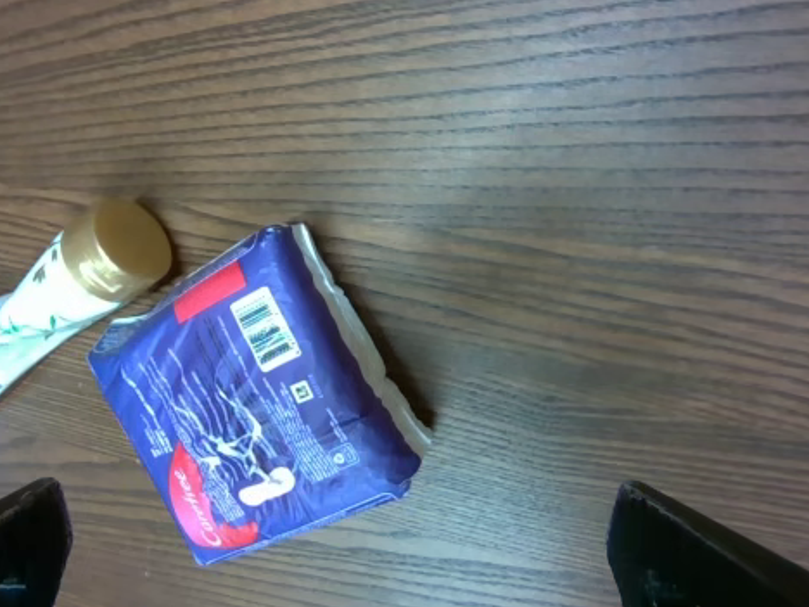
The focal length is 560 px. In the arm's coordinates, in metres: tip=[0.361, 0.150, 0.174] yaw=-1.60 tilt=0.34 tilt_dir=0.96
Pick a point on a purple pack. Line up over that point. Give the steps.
Purple pack: pixel (277, 434)
Spot straight below the gripper: (448, 291)
Offset right in the picture ≈ -0.063 m
Offset up in the picture ≈ -0.056 m
Picture right, in the arm's axes = (cos(yaw), sin(yaw)) = (cos(-1.60), sin(-1.60)) = (-0.029, -1.000)
Picture up, in the arm's axes = (-sin(yaw), cos(yaw)) = (1.000, -0.029)
Move = offset right · picture right + offset up · picture up = -0.063 · (-0.029, -1.000) + (-0.056) · (1.000, -0.029) = (-0.054, 0.065) m
New position = tip + move = (0.361, 0.150) + (-0.054, 0.065) = (0.307, 0.215) m
Distance to move = √((-0.054)² + 0.065²) = 0.085 m
Lined up before the move (within 0.02 m)? 0.085 ≥ 0.02, so no
